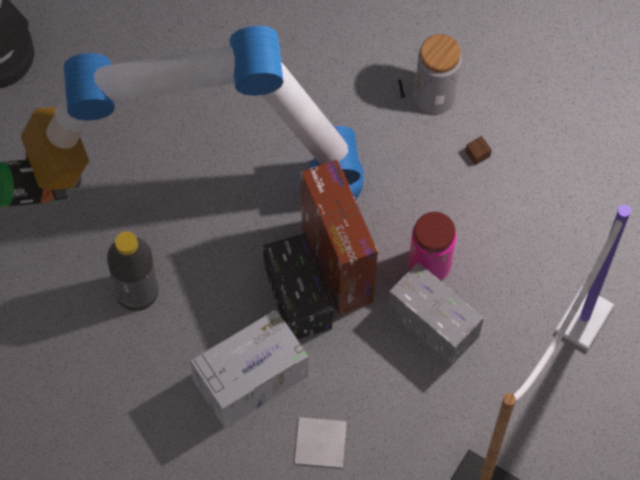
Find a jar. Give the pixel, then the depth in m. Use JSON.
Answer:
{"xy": [437, 74], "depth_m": 2.877}

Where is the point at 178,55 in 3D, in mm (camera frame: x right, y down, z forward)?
(-185, -242, 2590)

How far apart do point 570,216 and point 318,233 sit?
0.40 m

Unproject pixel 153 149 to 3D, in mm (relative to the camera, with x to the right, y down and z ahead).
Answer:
(-250, -136, 2972)

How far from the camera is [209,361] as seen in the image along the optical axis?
2.75m

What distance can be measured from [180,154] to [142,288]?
264 mm

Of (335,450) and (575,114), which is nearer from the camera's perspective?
(335,450)

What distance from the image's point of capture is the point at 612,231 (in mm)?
2537

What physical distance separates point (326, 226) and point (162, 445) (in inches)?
15.51

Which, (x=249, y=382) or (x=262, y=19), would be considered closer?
(x=249, y=382)

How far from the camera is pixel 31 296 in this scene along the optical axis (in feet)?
9.45

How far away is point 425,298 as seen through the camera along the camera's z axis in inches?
110.06

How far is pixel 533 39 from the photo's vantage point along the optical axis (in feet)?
10.00

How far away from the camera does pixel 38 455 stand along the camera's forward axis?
2786 millimetres

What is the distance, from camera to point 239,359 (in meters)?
2.75

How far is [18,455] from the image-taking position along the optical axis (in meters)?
2.79

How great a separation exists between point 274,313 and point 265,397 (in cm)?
12.2

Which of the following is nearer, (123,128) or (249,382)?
(249,382)
